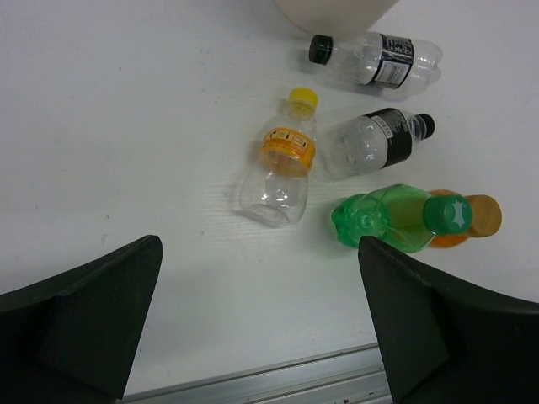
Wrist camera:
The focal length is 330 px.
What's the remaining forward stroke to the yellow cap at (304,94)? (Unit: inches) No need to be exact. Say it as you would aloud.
nine inches
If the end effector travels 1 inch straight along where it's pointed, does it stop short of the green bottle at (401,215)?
yep
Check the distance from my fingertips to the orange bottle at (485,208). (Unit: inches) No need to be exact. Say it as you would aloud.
ten inches
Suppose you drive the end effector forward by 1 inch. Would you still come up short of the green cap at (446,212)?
yep
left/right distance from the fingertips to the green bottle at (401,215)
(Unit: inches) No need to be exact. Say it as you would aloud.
right: four inches
